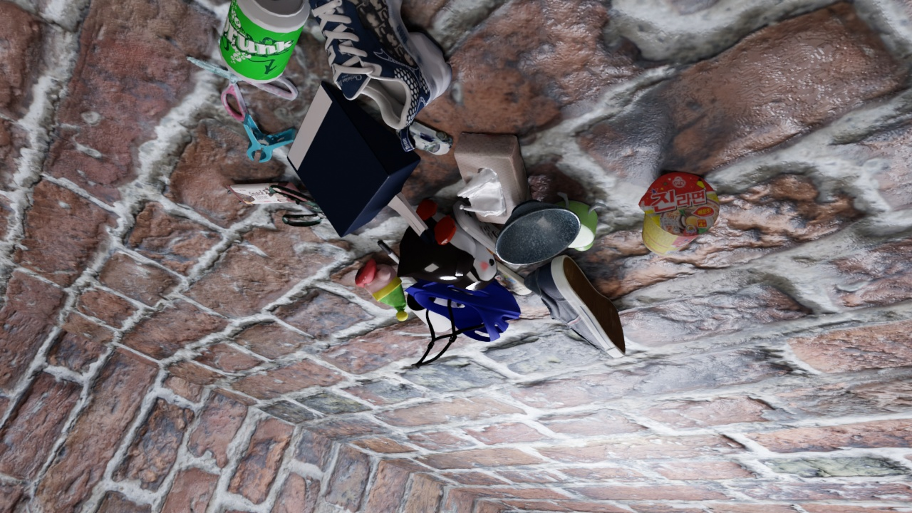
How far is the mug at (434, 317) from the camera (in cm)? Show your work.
Opposite edges: (403, 286), (458, 307)
True size parallel to the image plane ≈ 12.6 cm
Apparent size = sqrt((458 - 403)^2 + (307 - 286)^2) = 59 px
Focal length ≈ 650 px
Distance from the camera = focal length * true size / apparent size = 650 * 12.6 / 59 = 138.8 cm
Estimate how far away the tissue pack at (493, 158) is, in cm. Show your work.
Opposite edges: (491, 134), (491, 222)
True size parallel to the image plane ≈ 13.8 cm
Apparent size = 222 - 134 = 88 px
Distance from the camera = focal length * true size / apparent size = 650 * 13.8 / 88 = 101.9 cm
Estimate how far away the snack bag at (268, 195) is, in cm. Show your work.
Opposite edges: (233, 193), (298, 191)
True size parallel to the image plane ≈ 12.3 cm
Apparent size = sqrt((298 - 233)^2 + (193 - 191)^2) = 65 px
Distance from the camera = focal length * true size / apparent size = 650 * 12.3 / 65 = 123.0 cm
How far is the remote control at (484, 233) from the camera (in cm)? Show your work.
Opposite edges: (453, 206), (523, 265)
True size parallel to the image plane ≈ 15.7 cm
Apparent size = sqrt((523 - 453)^2 + (265 - 206)^2) = 92 px
Distance from the camera = focal length * true size / apparent size = 650 * 15.7 / 92 = 110.9 cm
